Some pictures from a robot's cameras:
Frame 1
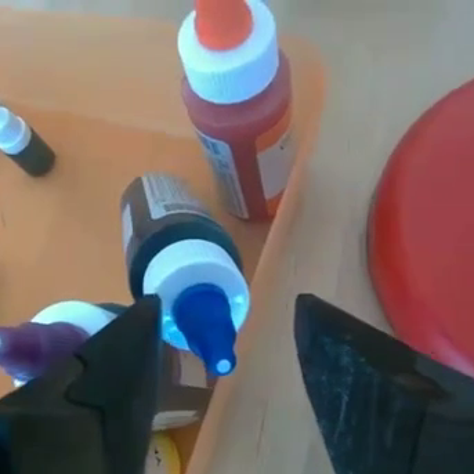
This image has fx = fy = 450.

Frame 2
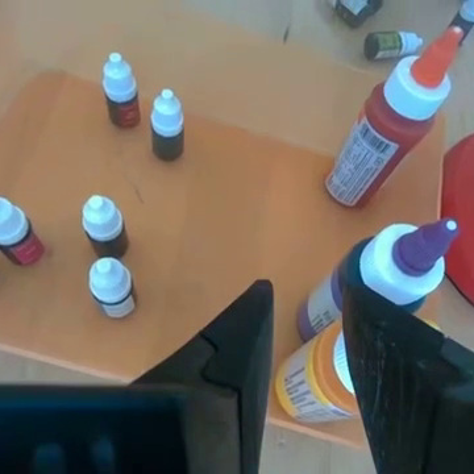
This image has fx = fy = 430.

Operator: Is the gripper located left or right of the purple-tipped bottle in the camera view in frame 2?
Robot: Left.
